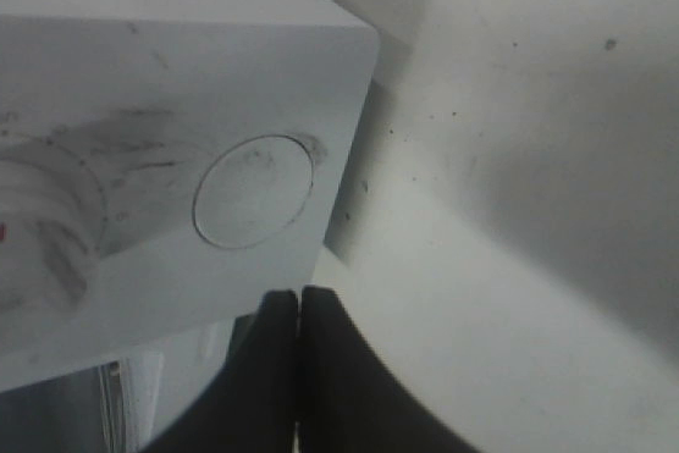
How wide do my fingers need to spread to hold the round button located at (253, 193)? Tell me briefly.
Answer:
3.5cm
